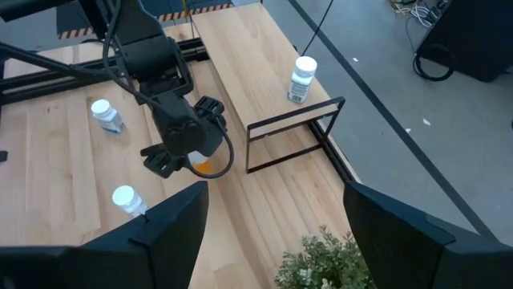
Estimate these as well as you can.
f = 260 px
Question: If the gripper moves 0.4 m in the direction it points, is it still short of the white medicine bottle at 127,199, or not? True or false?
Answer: false

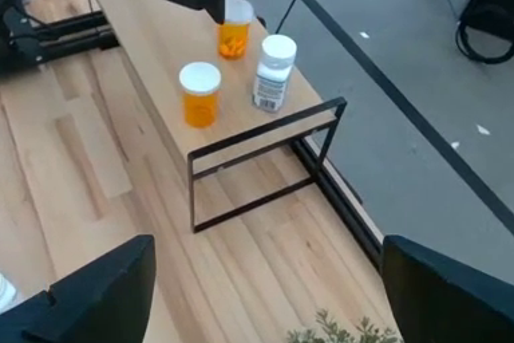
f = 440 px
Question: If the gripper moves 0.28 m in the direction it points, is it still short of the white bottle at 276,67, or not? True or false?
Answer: true

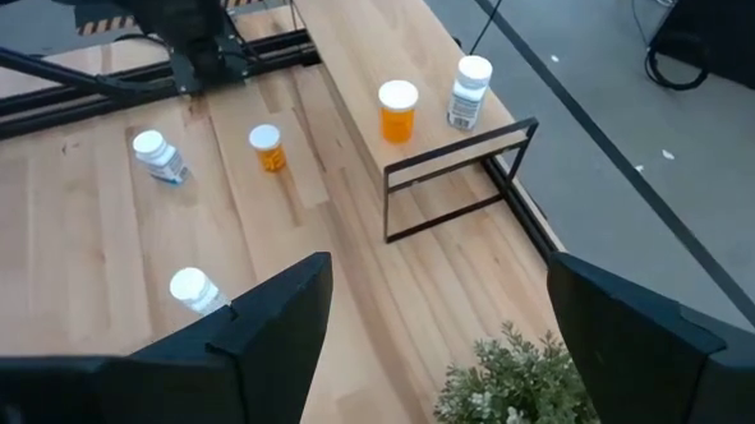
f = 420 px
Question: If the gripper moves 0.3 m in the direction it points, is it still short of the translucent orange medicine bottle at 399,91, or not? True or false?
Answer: true

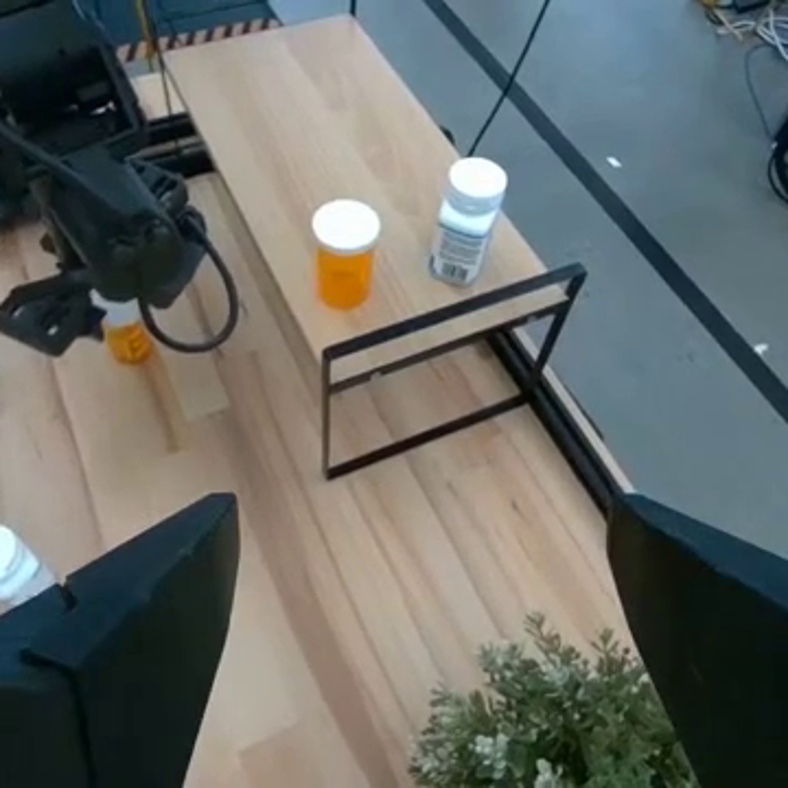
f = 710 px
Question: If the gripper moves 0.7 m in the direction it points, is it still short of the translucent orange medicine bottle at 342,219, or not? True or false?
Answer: false

